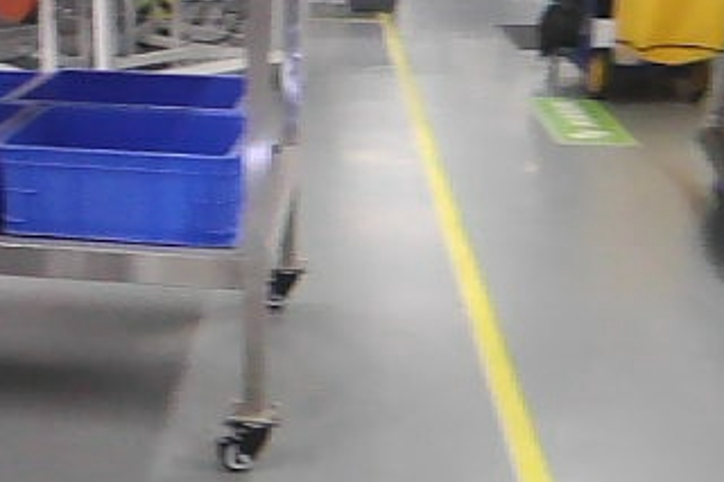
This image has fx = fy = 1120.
Does the blue plastic bin near (91, 173) measure wider than 1.9 feet across? Return a boolean.
false
Guess how far the blue plastic bin near (91, 173) is from the lens.
6.0 feet
